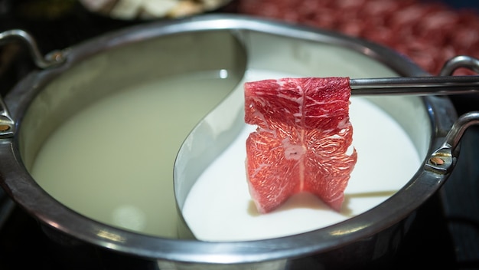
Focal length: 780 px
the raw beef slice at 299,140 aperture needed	7.4cm
